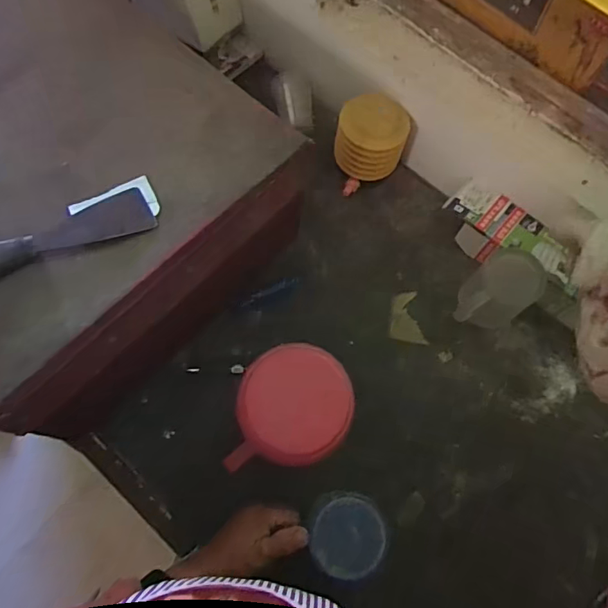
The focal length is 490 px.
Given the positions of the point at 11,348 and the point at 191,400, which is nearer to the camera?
the point at 11,348

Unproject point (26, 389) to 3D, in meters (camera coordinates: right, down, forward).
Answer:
(-0.217, 0.066, 0.382)

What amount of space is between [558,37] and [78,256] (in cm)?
52.4

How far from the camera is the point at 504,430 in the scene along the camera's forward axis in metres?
0.612

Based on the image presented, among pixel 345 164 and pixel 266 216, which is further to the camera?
pixel 345 164

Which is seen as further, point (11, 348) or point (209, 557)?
point (209, 557)

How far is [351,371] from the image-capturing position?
0.637 metres

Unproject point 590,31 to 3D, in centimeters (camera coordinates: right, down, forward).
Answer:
(27.9, -26.5, 47.5)

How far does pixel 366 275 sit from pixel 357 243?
0.051 meters

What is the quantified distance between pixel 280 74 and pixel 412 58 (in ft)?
0.761

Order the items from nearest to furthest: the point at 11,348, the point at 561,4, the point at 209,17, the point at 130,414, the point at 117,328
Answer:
the point at 11,348 < the point at 117,328 < the point at 561,4 < the point at 130,414 < the point at 209,17

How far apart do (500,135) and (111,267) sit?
481mm

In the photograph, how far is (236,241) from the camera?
0.501 meters

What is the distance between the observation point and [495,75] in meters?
0.614

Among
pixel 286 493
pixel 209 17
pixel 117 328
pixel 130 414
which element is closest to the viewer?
pixel 117 328

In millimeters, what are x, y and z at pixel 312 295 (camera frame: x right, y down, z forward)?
(11, -12, 665)

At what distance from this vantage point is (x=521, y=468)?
0.599 metres

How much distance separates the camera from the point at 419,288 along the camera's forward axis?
670mm

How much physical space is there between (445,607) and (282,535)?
0.218m

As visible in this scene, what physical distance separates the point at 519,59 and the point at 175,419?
603 mm

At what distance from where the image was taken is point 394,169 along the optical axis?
2.347 feet

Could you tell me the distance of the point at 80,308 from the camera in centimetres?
40.7

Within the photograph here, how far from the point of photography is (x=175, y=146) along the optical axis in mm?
469
